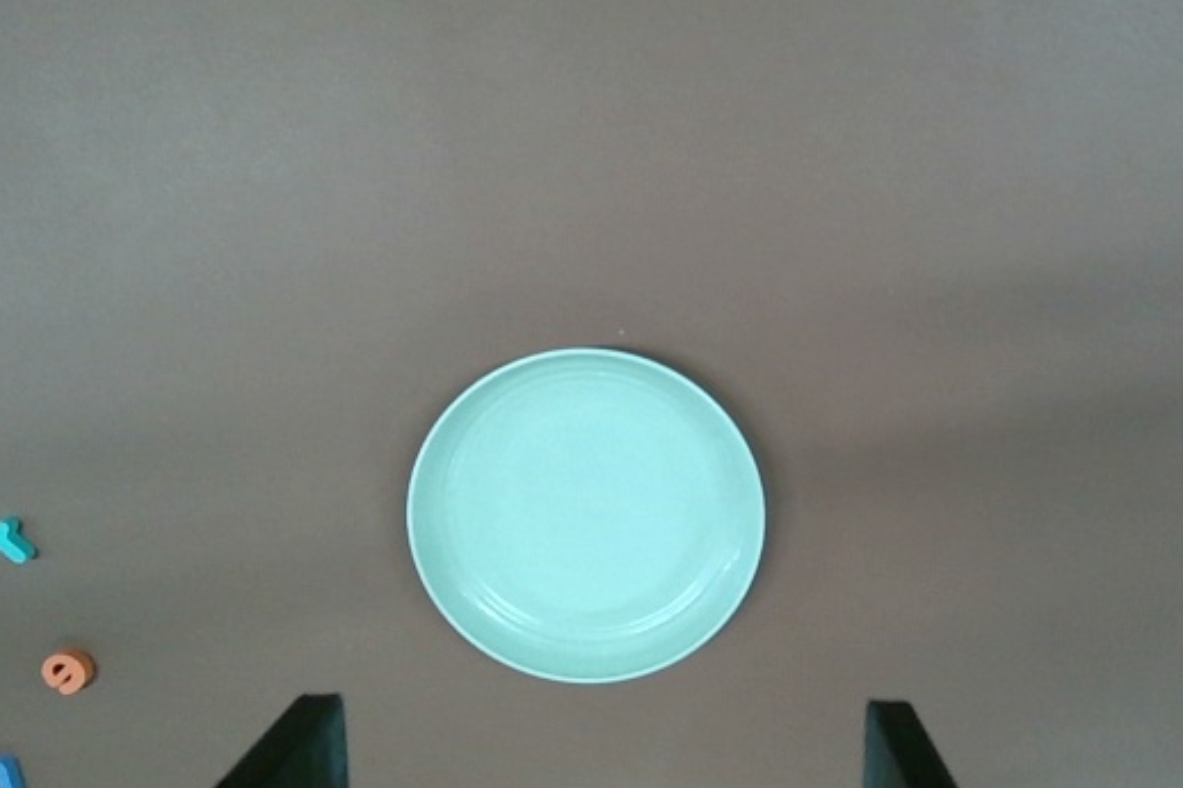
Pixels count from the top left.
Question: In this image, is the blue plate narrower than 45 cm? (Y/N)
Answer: Y

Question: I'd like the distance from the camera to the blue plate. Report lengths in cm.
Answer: Around 50.2 cm

